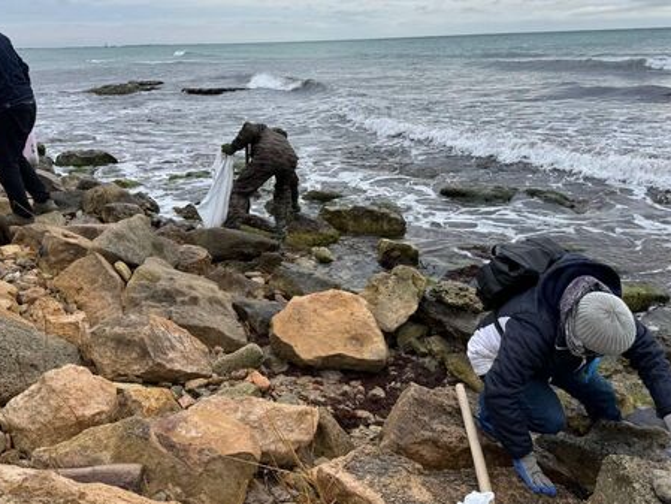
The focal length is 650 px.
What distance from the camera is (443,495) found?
2747 millimetres

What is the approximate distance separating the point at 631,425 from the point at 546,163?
9666mm

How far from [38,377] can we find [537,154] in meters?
10.9

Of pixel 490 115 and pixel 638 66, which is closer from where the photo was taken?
pixel 490 115

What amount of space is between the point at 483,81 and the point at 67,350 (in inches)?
1054

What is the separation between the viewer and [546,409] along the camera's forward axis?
3.06m

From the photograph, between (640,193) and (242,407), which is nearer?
(242,407)

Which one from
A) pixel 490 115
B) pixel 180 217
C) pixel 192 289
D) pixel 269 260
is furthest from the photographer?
pixel 490 115

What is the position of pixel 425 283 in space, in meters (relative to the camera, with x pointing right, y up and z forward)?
(0.77, -0.27, 5.54)

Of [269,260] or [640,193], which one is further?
[640,193]

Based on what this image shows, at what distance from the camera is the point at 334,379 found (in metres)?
4.43

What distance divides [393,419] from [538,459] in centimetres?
71

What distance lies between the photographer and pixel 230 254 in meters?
6.96

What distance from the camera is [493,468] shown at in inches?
116

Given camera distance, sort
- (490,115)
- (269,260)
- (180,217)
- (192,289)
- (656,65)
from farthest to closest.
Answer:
(656,65) > (490,115) > (180,217) > (269,260) > (192,289)

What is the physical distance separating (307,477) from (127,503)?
86 centimetres

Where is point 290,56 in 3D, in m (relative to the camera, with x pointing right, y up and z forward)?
(-4.91, 21.42, 70.68)

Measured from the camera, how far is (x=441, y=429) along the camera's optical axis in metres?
2.97

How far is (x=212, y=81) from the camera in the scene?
39335mm

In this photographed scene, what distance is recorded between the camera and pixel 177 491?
2599mm

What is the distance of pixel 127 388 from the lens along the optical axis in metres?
3.32

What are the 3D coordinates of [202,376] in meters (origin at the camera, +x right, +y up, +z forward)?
(-0.80, -0.75, 3.88)

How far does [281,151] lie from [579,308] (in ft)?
19.3
